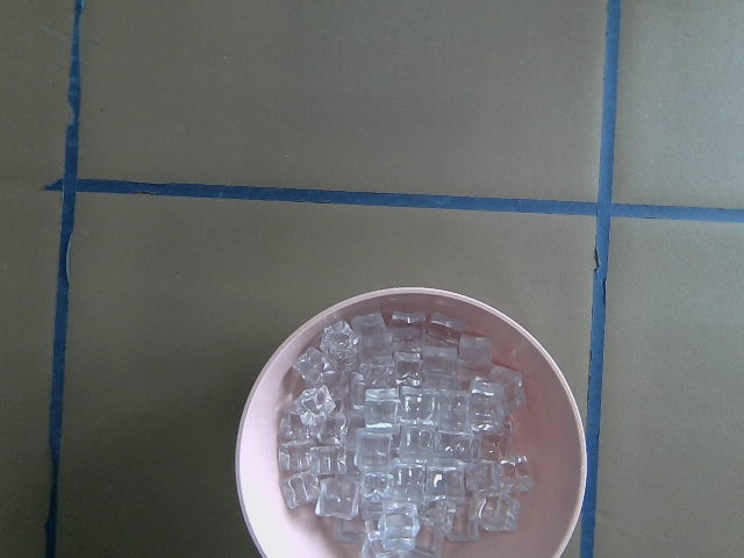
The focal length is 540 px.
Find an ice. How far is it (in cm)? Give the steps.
Pixel: (340, 493)
Endpoints: (318, 495), (358, 501)
Size in the image = sqrt((358 - 318)^2 + (501 - 495)^2) = 40 px
True size ≈ 2.7 cm
Distance = focal length * true size / size in the image = 540 * 2.7 / 40 = 36.5 cm
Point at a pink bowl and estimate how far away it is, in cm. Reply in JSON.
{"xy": [549, 433], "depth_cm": 33.7}
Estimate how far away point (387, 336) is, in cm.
35.5
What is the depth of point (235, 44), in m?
0.406
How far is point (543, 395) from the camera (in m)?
0.334
